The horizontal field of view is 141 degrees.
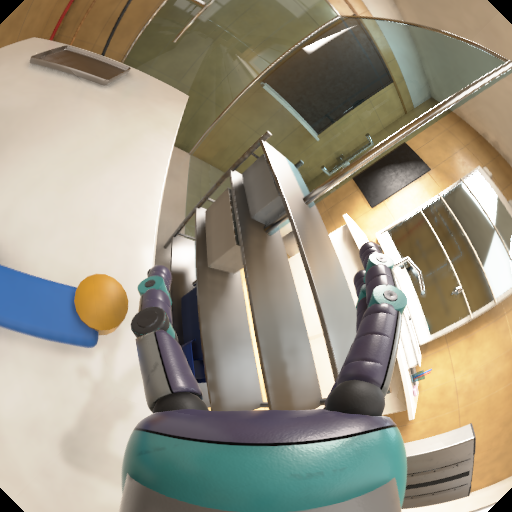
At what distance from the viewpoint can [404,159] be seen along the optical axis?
5.355 ft

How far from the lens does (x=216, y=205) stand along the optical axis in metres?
0.884

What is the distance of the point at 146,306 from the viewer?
3.29 inches

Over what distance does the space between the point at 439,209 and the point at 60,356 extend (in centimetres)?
216.8

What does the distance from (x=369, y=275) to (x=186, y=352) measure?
84.4 cm

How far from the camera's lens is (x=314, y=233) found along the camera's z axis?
0.556 m

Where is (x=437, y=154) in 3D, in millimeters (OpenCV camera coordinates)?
(1849, -1034, 1361)

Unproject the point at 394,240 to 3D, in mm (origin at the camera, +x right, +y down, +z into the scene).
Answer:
(1233, -138, 1567)

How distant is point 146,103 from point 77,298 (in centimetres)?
48.7

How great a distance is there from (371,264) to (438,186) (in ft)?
7.220

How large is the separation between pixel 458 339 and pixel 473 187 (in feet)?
4.252

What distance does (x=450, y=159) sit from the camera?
1251 millimetres

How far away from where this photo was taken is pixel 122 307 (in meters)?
0.105

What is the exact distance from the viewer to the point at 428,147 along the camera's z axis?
1.437 metres

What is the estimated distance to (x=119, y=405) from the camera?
0.389 feet

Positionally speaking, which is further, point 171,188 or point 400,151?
point 400,151

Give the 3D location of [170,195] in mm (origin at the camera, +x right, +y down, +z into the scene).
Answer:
(-624, -442, 1389)

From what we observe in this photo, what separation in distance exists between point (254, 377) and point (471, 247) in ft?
6.001

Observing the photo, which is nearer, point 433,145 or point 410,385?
point 410,385

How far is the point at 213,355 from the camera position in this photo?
2.098 feet

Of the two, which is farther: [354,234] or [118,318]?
[354,234]

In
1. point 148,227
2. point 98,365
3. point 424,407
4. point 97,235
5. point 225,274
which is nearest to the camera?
point 98,365

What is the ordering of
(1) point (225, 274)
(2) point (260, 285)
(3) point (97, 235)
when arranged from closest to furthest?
(3) point (97, 235), (2) point (260, 285), (1) point (225, 274)
